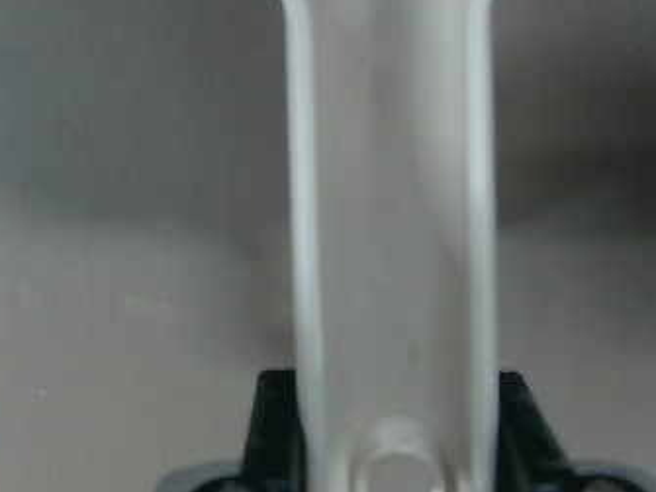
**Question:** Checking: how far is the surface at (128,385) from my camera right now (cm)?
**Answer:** Looks like 23.1 centimeters.

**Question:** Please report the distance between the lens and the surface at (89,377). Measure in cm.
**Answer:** Roughly 23.1 centimeters from the viewpoint.

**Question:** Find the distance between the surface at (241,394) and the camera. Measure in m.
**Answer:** I'd estimate 0.230 meters.

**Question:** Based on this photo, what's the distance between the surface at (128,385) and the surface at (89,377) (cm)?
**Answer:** I get 1.0 centimeters.

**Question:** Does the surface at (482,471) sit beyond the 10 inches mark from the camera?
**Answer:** No

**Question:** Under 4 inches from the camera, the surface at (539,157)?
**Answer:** No

